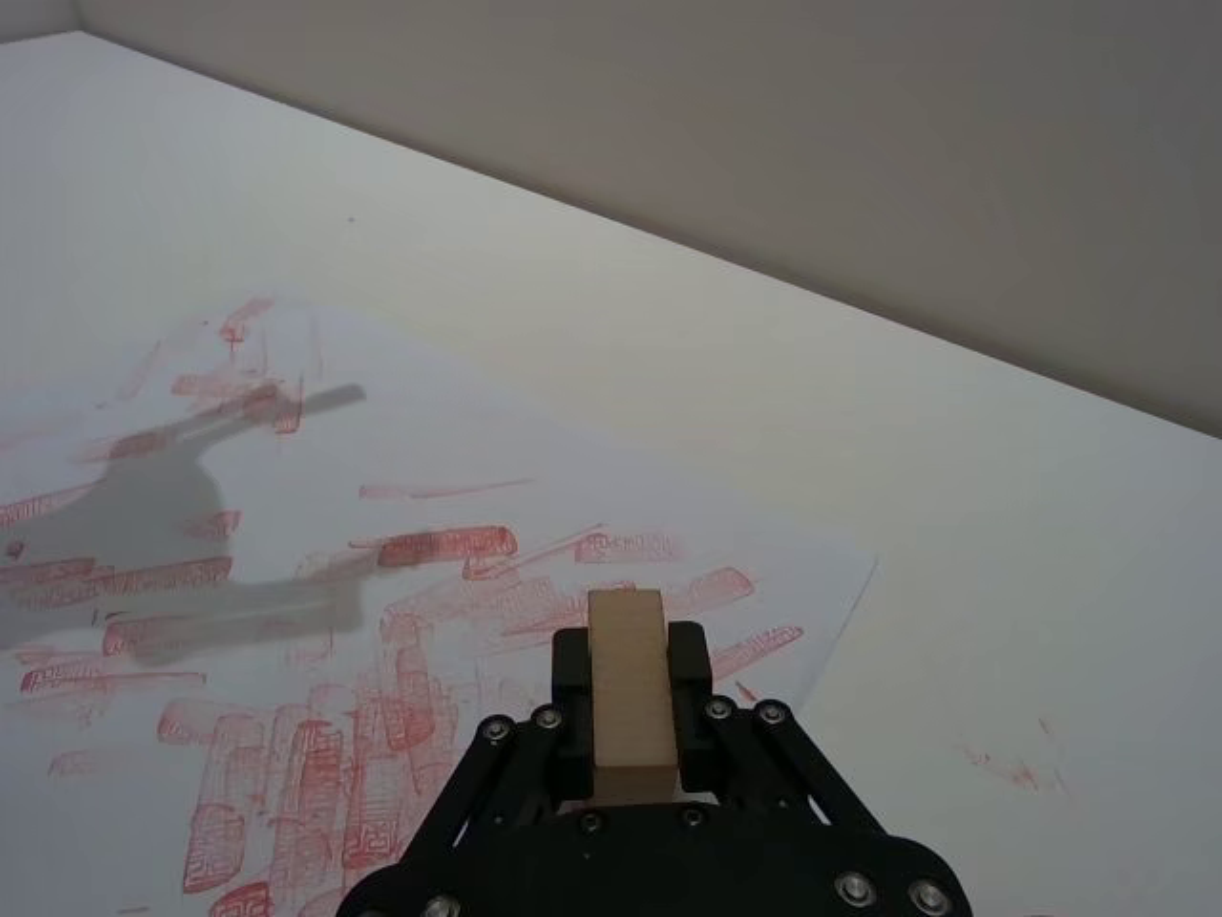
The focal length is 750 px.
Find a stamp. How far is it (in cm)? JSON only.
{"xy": [629, 694], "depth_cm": 15.8}
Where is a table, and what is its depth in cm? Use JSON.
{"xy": [993, 480], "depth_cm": 25.6}
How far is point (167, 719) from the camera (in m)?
0.185
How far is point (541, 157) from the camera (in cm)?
41.2
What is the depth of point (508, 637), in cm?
20.6
